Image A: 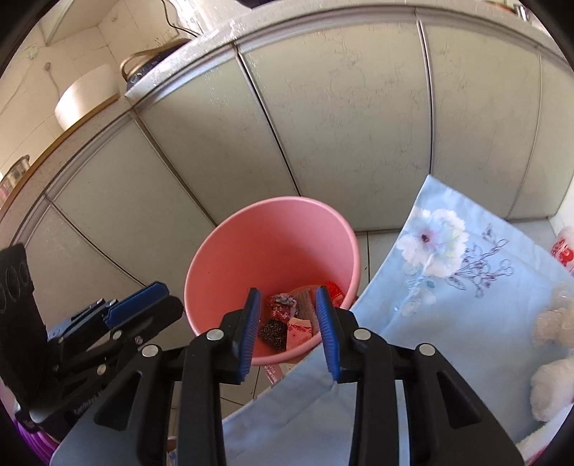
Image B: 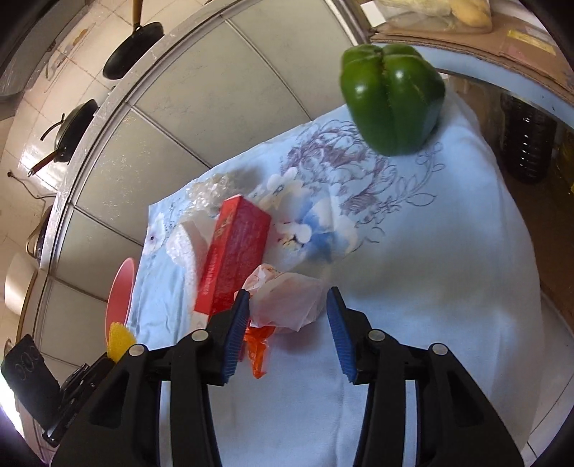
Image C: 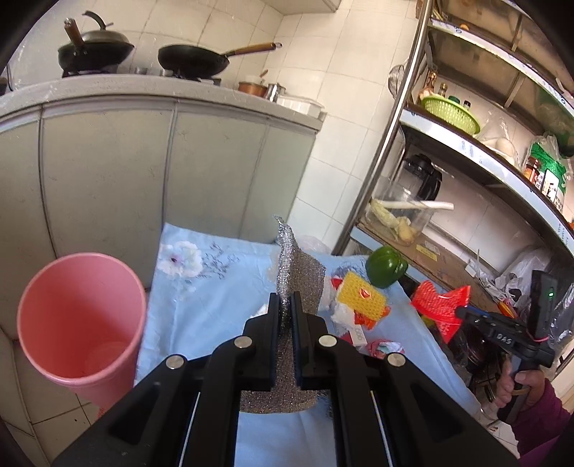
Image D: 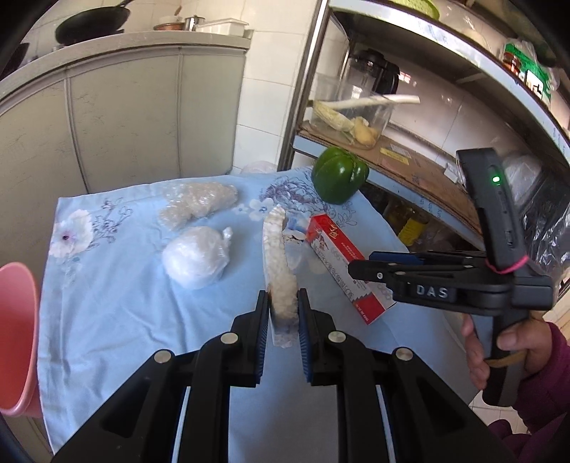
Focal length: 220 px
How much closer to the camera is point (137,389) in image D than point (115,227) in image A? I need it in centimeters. 40.3 cm
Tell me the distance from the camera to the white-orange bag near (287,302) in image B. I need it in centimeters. 12.4 cm
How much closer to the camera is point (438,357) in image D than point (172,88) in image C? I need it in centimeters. 23.0 cm
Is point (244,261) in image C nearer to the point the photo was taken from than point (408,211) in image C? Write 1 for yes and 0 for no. 1
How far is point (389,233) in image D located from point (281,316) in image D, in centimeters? 27.9 cm
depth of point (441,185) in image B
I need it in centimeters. 12.5 cm
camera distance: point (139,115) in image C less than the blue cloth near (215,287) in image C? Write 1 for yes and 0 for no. 0
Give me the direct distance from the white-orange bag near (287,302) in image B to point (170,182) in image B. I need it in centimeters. 69.4 cm
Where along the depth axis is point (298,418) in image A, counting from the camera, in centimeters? 13.9 cm
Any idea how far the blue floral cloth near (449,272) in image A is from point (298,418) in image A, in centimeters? 19.4 cm
